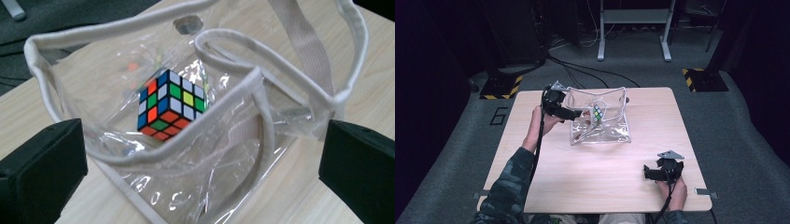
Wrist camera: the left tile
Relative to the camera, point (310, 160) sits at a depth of 31.1 centimetres.
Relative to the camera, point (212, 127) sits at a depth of 32.1 centimetres.
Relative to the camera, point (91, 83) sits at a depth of 35.5 centimetres.
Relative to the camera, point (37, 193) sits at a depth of 5.9 centimetres.
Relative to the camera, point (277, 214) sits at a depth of 27.4 centimetres.
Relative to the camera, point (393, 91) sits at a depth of 37.9 centimetres.
